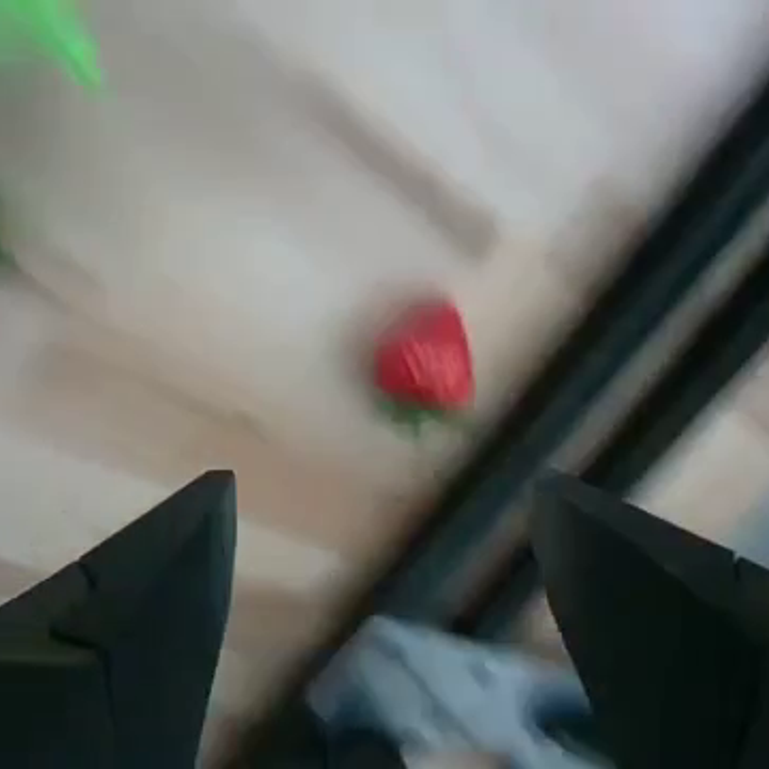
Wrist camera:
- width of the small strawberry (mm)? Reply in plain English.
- In reality, the small strawberry is 33 mm wide.
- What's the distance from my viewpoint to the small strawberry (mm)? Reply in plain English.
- The small strawberry lies at roughly 210 mm from the camera.
